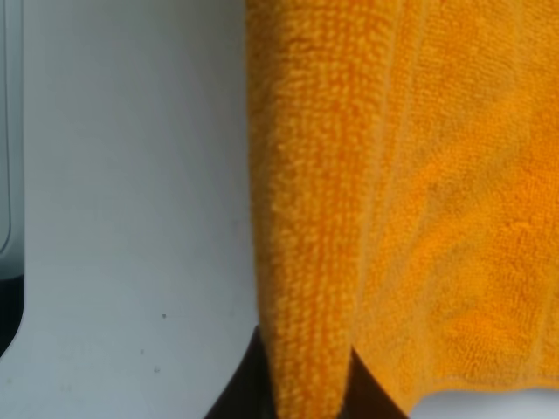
* **point <133, 288> observed depth:** 24.1 cm
* **estimated depth of point <109, 43>:** 21.3 cm
* **pixel of the cloth:** <314, 219>
